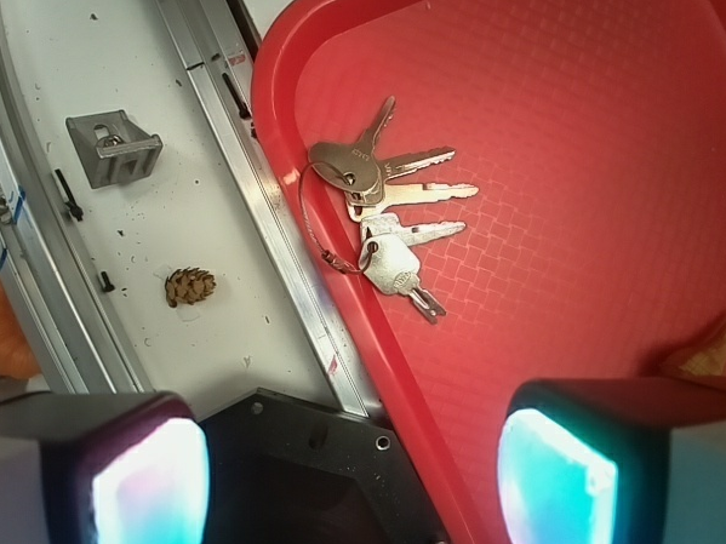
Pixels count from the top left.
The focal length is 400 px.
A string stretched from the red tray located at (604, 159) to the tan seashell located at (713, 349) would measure 113 millimetres.
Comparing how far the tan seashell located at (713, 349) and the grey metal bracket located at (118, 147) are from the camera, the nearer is the grey metal bracket.
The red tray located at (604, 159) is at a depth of 206 millimetres.
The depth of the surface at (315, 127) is 185 millimetres.
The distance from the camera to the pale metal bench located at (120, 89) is 196 millimetres.
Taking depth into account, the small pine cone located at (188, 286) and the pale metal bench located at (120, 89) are 111 millimetres apart.
